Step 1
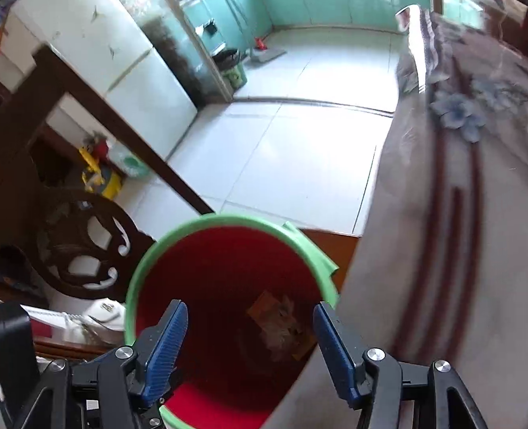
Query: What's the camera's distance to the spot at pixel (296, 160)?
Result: 1128 mm
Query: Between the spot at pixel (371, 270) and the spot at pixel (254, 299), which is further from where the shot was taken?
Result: the spot at pixel (254, 299)
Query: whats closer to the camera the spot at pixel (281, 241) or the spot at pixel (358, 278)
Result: the spot at pixel (358, 278)
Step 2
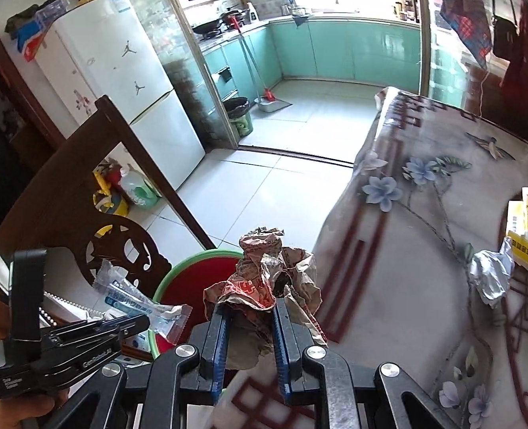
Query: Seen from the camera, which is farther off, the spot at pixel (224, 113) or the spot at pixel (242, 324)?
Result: the spot at pixel (224, 113)
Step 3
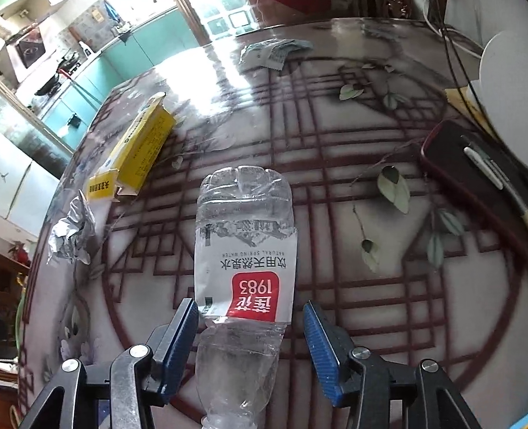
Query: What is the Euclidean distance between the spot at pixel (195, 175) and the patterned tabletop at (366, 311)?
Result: 194 mm
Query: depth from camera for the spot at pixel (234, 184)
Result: 135 mm
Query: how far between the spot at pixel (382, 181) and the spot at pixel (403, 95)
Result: 134 mm
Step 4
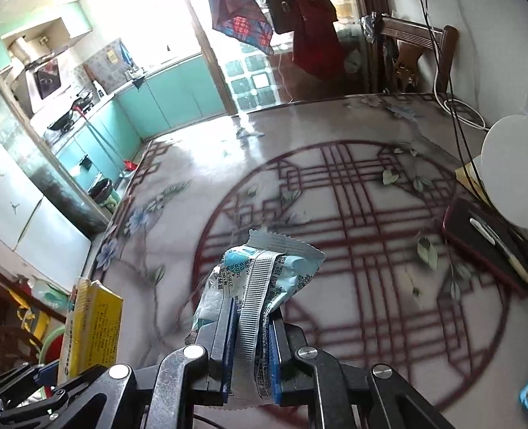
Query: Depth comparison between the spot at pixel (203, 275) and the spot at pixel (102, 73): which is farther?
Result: the spot at pixel (102, 73)
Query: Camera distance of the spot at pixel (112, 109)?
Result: 2095 mm
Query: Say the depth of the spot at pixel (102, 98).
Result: 2167 mm
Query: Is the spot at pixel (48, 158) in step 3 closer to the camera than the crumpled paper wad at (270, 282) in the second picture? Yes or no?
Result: no
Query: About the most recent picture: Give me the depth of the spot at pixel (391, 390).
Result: 50 mm
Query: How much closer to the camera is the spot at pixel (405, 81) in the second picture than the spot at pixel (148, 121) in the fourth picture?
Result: 588 mm
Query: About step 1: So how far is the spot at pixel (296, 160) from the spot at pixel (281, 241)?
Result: 947 mm
